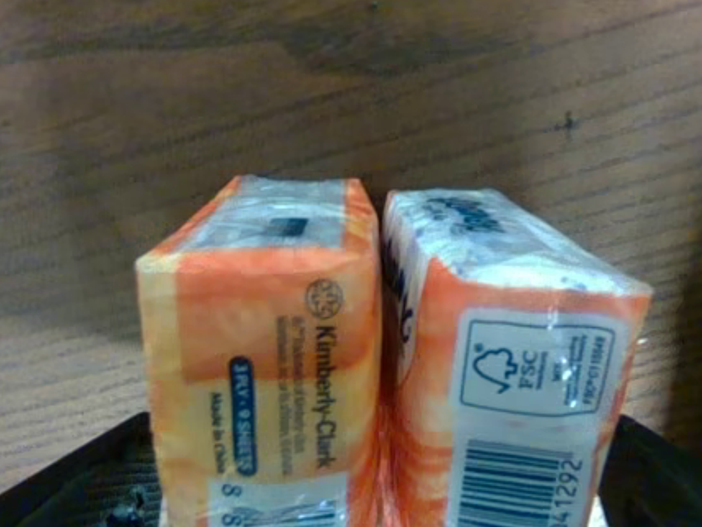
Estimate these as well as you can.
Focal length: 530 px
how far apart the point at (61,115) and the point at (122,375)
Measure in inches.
about 2.1 in

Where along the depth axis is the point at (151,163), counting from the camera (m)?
about 0.103 m

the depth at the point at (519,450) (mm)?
about 61 mm

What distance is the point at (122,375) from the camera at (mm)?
about 117 mm

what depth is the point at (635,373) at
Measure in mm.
about 120 mm

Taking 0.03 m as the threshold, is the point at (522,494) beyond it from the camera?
yes

